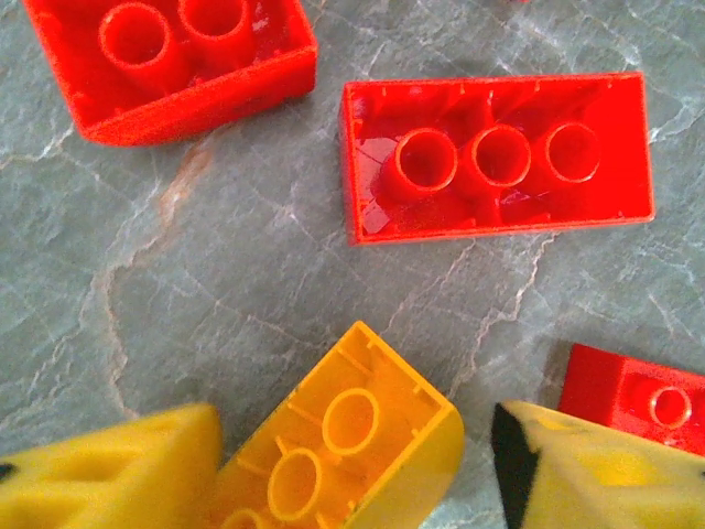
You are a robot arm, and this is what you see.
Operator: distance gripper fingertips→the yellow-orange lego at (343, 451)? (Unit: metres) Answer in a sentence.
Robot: Distance from the claw tips to the yellow-orange lego at (343, 451) is estimated at 0.013 metres.
